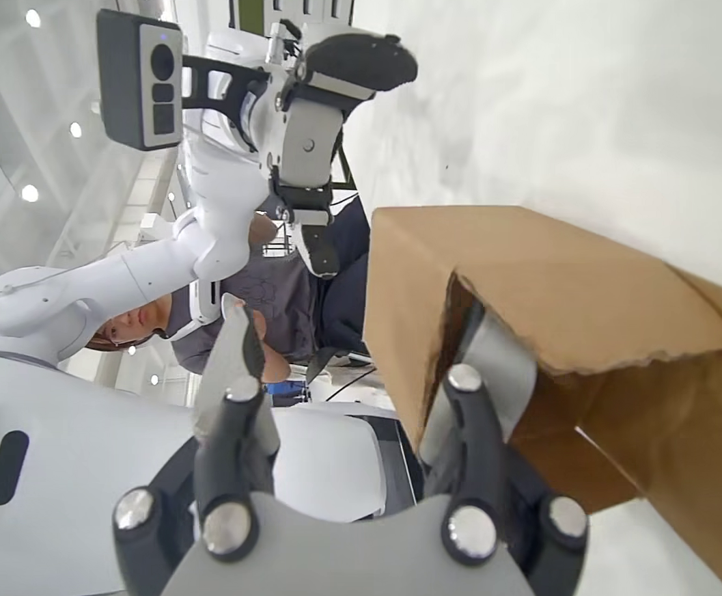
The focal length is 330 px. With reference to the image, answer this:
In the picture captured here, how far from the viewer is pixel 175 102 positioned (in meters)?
0.189

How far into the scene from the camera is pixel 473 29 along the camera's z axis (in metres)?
0.184

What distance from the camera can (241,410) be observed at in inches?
3.15

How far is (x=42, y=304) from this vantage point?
416 mm

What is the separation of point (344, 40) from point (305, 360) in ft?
2.814

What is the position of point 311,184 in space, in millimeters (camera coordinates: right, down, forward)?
(-36, -82, 235)

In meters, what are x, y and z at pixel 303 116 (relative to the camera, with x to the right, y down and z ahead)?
(-0.036, -0.113, 0.201)

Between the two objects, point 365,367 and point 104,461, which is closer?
point 104,461

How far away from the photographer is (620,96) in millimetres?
108

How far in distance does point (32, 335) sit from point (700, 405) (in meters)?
0.638

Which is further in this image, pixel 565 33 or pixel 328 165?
pixel 328 165

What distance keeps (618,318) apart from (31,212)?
5902 millimetres

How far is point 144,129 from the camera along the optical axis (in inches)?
7.02

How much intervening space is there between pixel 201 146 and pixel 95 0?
7275mm

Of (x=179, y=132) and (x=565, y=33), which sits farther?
(x=179, y=132)

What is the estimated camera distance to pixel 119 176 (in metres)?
5.197

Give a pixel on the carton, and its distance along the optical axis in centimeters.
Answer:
[537,278], 8.9 centimeters

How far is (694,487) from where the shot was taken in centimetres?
8.9
